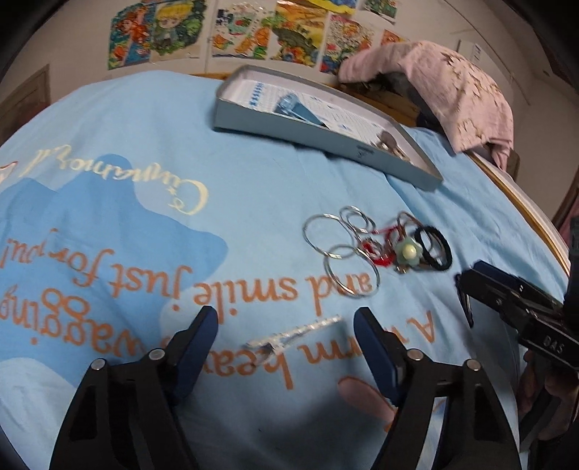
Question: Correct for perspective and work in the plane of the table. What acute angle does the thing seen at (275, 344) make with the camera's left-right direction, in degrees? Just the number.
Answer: 23

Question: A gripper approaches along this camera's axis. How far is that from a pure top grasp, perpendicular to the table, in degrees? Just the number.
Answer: 46

